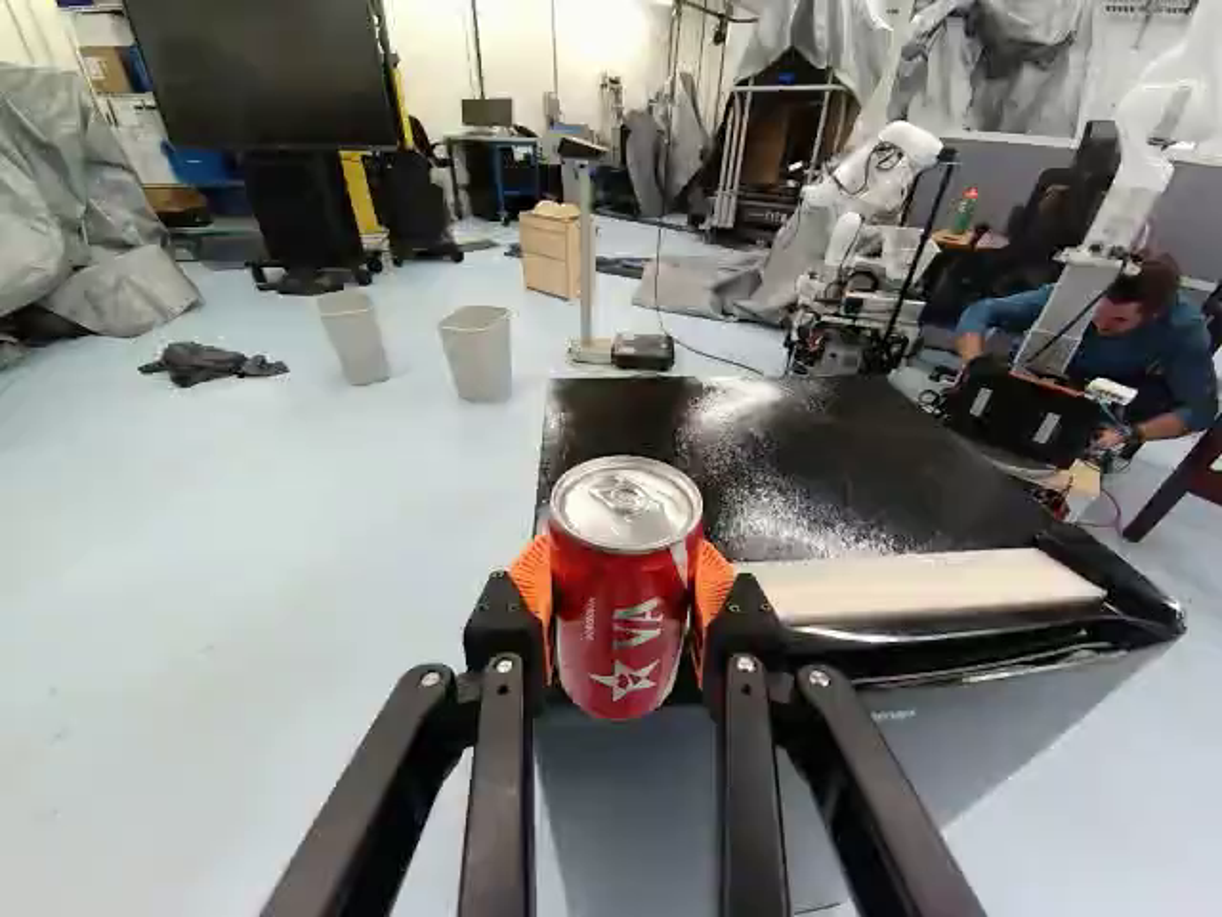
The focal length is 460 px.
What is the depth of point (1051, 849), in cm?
85.2
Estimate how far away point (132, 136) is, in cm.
317.1
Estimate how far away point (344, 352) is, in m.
2.179
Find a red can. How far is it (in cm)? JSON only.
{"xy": [625, 511], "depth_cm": 19.0}
